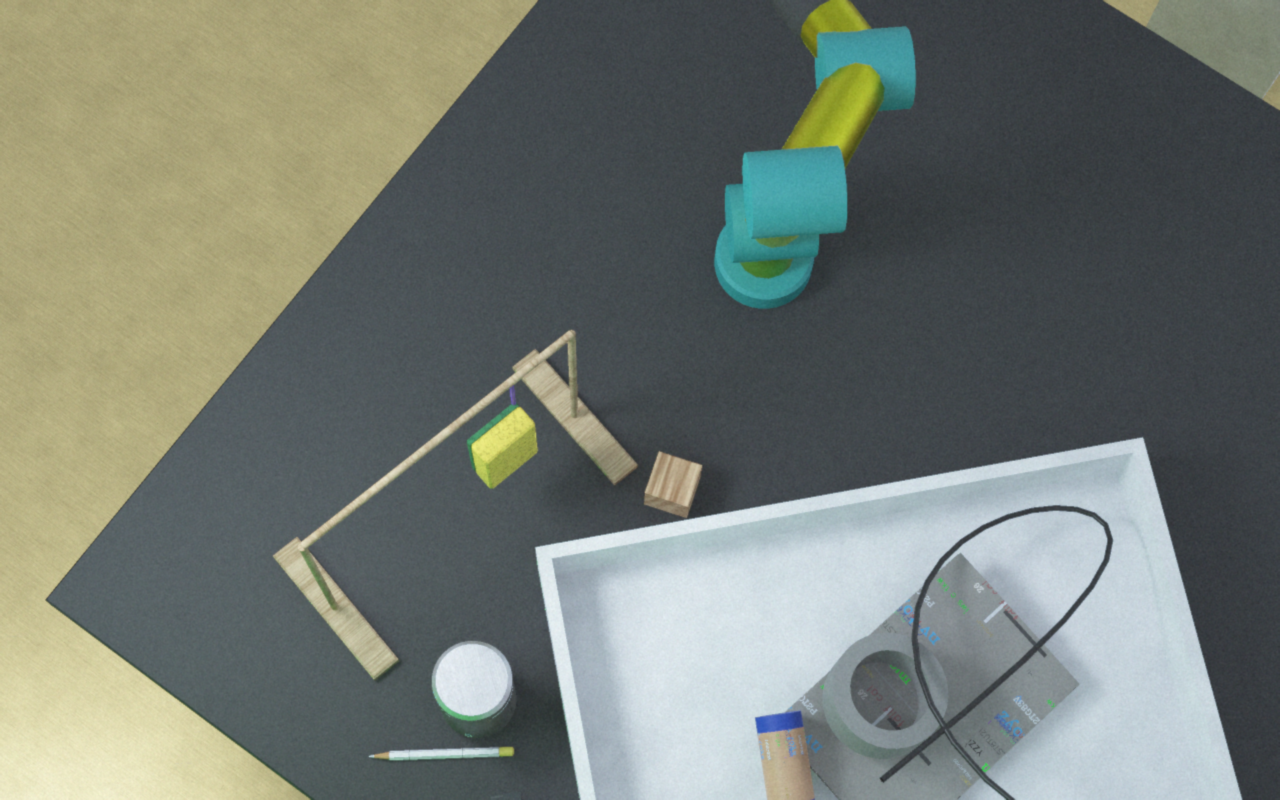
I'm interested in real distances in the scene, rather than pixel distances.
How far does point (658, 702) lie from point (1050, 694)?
0.376 metres

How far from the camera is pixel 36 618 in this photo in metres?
2.800

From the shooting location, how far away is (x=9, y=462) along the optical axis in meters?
2.864

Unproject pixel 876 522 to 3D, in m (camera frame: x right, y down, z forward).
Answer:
(0.235, 0.122, 2.139)

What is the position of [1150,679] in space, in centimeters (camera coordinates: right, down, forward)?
(49.7, 27.2, 209.5)

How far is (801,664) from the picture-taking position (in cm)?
209.4

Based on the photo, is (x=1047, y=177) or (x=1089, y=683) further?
(x=1047, y=177)

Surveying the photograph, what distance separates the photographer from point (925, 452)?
2.165 metres

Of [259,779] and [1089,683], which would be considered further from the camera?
[259,779]

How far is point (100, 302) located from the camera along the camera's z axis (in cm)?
293.5

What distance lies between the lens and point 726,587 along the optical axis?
2.116 metres

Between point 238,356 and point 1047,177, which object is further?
point 238,356

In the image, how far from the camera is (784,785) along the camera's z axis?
78.29 inches

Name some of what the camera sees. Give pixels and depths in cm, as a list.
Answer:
- can [474,689]: 197.3 cm

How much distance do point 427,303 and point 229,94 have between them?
3.160 feet

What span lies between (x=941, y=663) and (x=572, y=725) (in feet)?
1.183

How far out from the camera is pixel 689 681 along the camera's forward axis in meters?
2.087

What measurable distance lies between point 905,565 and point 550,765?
400 millimetres
